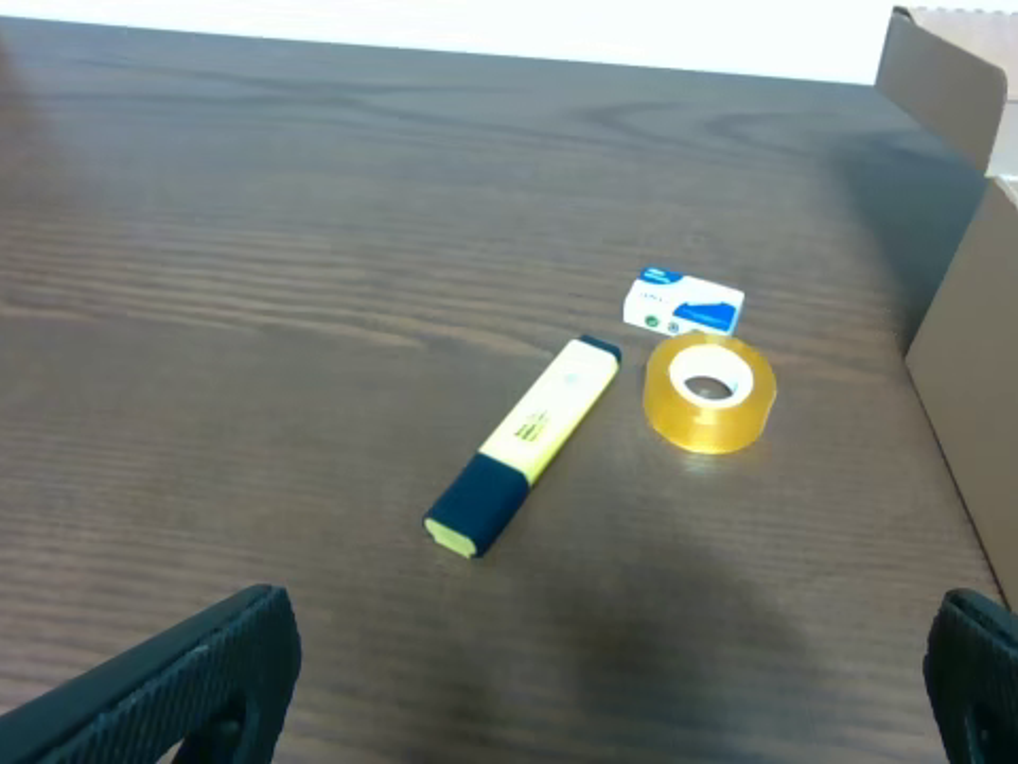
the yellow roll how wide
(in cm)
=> 5.4 centimetres
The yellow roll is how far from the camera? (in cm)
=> 28.1 centimetres
